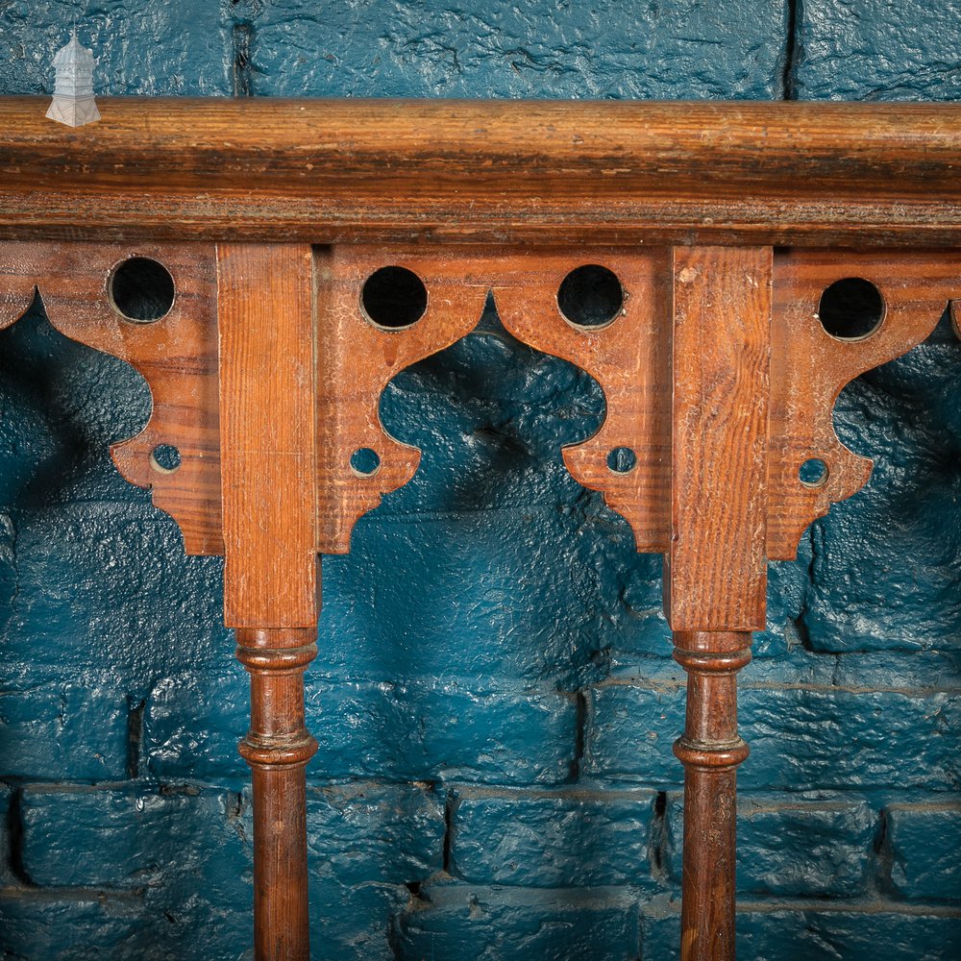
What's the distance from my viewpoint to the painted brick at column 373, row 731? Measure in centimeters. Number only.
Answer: 82.9
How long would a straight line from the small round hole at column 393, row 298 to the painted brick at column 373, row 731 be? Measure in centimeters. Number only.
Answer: 22.7
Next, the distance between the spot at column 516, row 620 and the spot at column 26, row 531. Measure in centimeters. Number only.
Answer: 25.8
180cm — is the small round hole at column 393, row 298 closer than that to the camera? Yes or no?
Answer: yes
